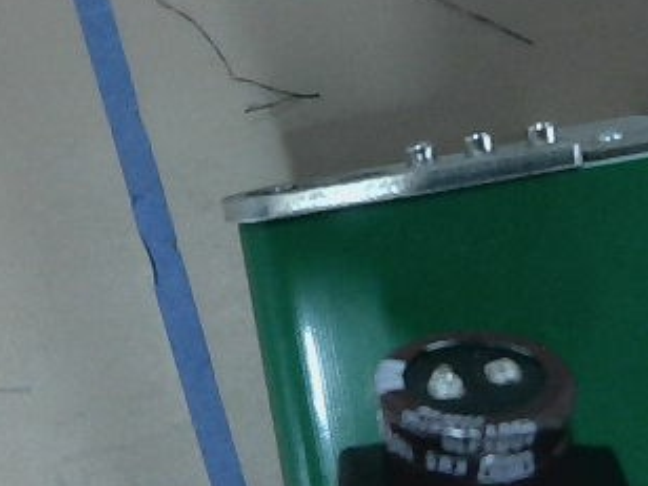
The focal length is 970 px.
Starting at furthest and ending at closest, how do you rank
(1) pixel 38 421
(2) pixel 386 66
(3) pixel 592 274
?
(1) pixel 38 421
(2) pixel 386 66
(3) pixel 592 274

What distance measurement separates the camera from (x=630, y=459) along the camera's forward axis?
0.235 metres

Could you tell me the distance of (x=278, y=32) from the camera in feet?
0.947

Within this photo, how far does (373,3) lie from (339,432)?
127 mm

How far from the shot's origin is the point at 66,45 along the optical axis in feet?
0.957

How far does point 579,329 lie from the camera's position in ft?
0.757

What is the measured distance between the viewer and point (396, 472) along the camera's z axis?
5.89 inches

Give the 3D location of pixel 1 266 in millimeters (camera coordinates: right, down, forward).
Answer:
(-96, 6, 302)

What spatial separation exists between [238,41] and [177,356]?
0.097m

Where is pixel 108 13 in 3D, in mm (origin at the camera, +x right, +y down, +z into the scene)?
(-64, -68, 290)

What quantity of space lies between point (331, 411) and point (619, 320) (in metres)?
0.072

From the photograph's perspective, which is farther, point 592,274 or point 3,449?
point 3,449

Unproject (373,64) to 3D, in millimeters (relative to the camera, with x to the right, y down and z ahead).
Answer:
(15, -54, 289)

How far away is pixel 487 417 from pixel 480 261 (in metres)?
0.088

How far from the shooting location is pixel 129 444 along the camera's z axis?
12.16 inches

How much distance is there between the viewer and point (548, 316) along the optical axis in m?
0.230

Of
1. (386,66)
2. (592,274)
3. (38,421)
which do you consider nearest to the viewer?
(592,274)

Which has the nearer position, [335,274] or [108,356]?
[335,274]

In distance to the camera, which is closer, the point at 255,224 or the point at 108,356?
the point at 255,224

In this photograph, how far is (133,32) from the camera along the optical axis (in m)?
0.290

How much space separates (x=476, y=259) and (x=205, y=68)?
0.362ft

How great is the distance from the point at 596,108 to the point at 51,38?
0.540 ft

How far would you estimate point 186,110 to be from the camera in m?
0.293
